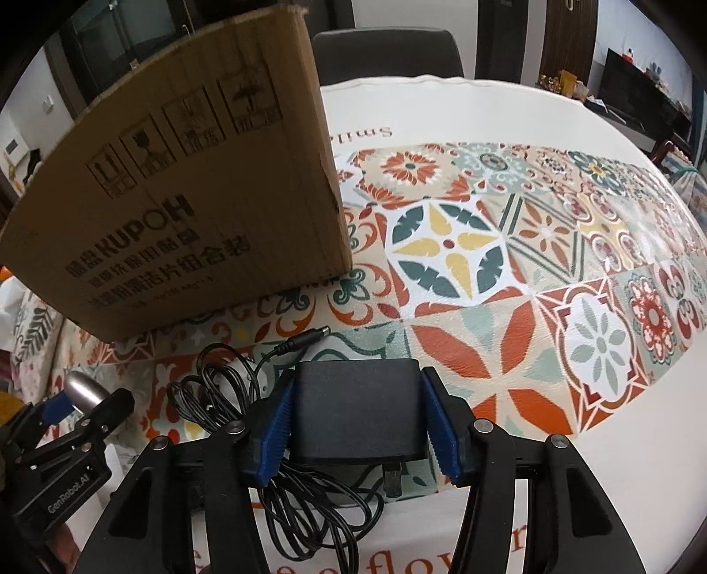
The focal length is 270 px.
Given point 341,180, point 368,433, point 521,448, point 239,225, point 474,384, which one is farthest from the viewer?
point 341,180

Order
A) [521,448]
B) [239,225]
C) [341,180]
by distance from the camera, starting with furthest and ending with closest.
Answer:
1. [341,180]
2. [239,225]
3. [521,448]

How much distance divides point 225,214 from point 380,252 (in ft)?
0.344

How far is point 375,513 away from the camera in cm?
10.6

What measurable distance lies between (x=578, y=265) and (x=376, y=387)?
18.5 cm

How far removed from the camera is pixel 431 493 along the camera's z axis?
0.357 ft

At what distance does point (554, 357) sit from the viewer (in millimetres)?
132

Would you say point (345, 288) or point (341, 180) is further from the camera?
point (341, 180)

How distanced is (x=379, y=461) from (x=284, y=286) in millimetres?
115

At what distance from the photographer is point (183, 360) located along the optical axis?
0.516ft

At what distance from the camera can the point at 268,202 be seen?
0.343 ft

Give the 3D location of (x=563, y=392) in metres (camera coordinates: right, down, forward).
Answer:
(0.121, 0.052, 0.121)

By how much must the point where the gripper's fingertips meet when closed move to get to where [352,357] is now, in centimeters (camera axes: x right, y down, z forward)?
(-0.4, -0.7, 1.9)

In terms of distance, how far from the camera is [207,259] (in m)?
0.123

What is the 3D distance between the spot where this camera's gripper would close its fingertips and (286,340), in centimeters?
5.1

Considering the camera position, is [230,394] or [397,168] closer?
[230,394]

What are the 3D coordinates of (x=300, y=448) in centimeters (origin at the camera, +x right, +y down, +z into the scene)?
(-2.1, 5.2, 8.7)

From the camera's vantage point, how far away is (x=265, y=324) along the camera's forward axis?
0.535 feet

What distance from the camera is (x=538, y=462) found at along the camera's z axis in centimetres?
5.9

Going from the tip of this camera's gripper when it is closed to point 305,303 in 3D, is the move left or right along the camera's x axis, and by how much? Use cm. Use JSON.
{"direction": "left", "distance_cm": 3.4}

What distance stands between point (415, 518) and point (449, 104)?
0.456 m

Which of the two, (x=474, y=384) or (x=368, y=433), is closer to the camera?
(x=368, y=433)

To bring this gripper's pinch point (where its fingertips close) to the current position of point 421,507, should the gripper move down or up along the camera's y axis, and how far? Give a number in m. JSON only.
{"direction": "down", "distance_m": 0.066}

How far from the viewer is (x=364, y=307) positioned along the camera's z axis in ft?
0.531

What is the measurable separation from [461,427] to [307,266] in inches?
4.48

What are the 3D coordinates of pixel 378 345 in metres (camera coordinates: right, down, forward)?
(0.012, 0.023, 0.150)

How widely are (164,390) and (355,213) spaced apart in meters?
0.192
